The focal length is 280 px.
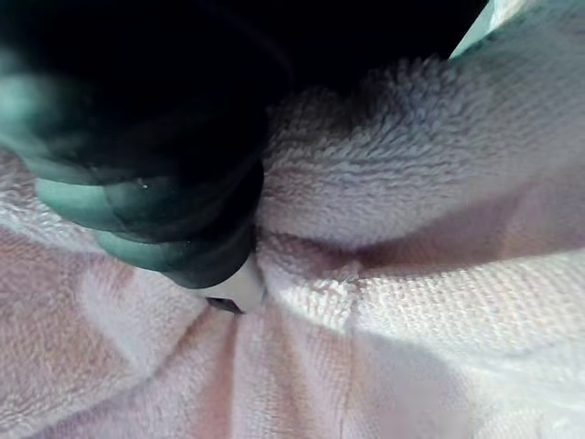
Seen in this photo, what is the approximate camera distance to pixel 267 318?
0.295 feet

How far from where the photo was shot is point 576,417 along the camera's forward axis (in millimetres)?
68

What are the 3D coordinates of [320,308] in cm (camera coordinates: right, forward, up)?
(0.9, 6.9, -2.0)

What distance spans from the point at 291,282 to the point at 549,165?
82 mm

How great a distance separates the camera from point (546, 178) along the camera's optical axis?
0.081 metres

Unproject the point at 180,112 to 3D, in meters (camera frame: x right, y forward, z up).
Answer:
(-0.021, 0.055, 0.023)

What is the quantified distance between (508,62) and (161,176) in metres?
0.092

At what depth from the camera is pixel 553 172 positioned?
81mm

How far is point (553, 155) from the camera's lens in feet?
0.259

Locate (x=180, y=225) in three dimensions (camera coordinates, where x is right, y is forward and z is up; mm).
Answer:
(-26, 69, 1)

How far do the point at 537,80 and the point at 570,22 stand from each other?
0.016 meters

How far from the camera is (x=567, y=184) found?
0.081m

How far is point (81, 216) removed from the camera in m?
0.066

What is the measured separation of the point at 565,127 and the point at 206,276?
10.6cm

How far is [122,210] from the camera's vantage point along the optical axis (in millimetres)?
63

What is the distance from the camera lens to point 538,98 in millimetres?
74

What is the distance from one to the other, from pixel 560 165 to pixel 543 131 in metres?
0.013

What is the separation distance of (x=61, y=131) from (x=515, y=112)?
10.5 cm
